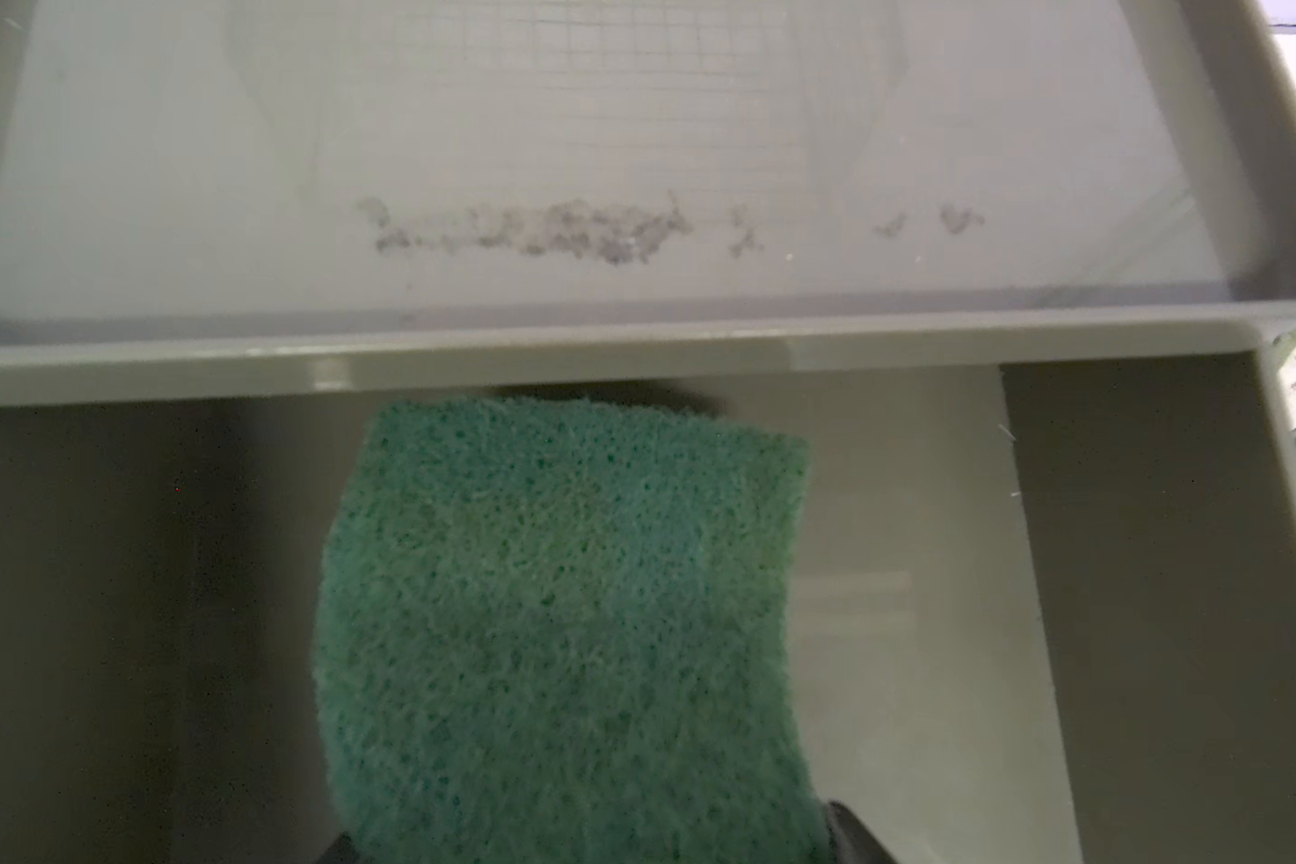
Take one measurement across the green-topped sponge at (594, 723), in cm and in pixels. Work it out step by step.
Actual span ≈ 6.0 cm
Opposite edges: (323, 744), (791, 709)
Span in pixels = sqrt((791 - 323)^2 + (744 - 709)^2) = 469 px
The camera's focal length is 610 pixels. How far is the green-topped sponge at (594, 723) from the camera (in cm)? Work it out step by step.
Depth = focal length * actual span / span in pixels = 610 * 6.0 / 469 = 7.8 cm
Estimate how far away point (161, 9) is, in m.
0.092
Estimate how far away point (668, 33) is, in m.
0.098
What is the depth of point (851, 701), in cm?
13.4
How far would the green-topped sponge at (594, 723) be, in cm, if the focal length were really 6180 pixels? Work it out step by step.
Depth = focal length * actual span / span in pixels = 6180 * 6.0 / 469 = 79.1 cm
